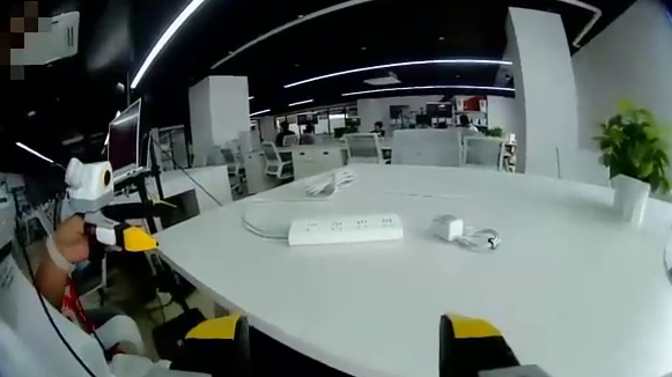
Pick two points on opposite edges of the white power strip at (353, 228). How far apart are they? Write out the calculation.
Actual size ≈ 20.3 cm
Opposite edges: (289, 232), (402, 226)
Apparent size = √((402 − 289)² + (232 − 226)²) = 113 px
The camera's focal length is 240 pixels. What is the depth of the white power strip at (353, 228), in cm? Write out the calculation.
Depth = focal length × actual size ÷ apparent size = 240 × 20.3 ÷ 113 = 43.1 cm
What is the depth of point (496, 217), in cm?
47.6
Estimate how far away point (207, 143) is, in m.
4.379
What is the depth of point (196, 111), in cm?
434.3
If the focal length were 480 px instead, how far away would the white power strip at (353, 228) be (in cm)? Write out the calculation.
Depth = focal length × actual size ÷ apparent size = 480 × 20.3 ÷ 113 = 86.2 cm
